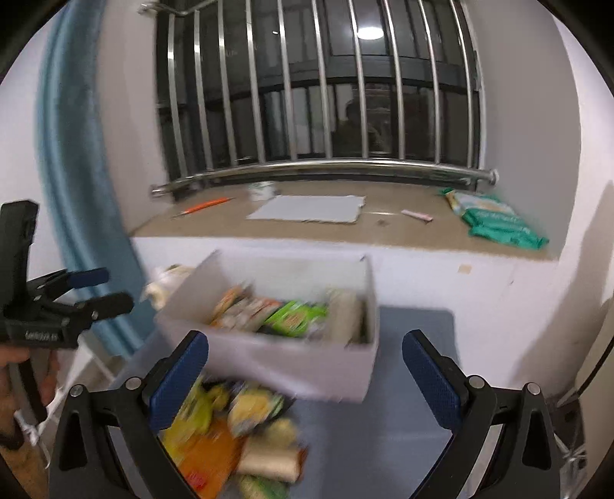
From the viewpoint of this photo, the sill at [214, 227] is 55.7 cm away.
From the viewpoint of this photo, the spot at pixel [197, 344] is 9.1 cm away.
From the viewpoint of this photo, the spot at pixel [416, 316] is 40.4 cm away.
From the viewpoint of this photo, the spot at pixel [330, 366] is 23.8 cm away.
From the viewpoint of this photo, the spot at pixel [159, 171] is 74.8 cm away.
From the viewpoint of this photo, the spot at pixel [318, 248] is 41.6 cm away.
